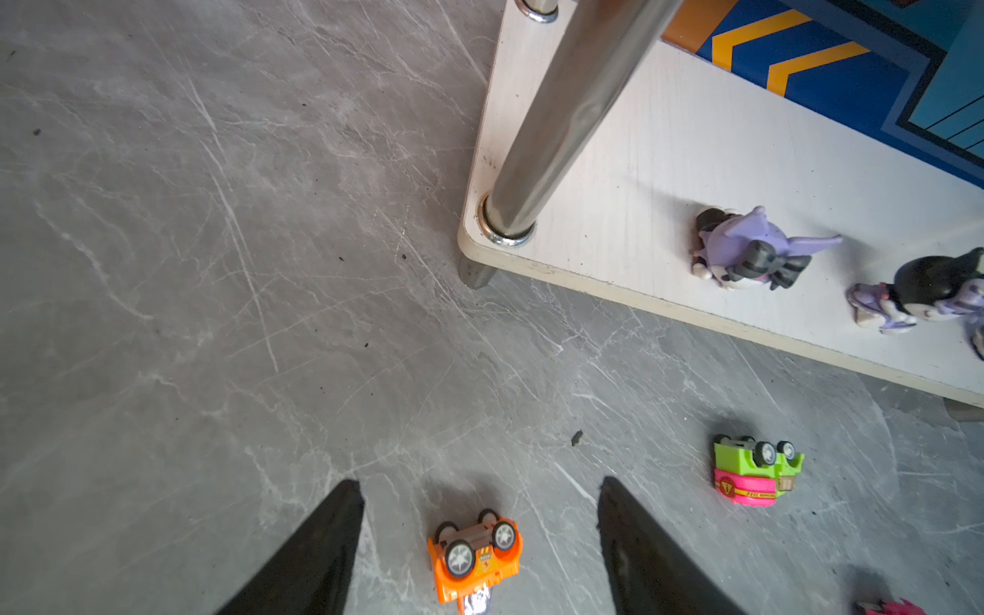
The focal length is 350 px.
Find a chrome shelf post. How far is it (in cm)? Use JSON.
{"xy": [564, 117], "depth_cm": 10.9}
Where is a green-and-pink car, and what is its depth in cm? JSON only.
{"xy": [756, 472], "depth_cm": 21.6}
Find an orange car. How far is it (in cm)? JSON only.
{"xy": [474, 556], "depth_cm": 15.5}
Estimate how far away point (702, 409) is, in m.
0.245
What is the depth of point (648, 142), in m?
0.218
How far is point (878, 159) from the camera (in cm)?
28.4
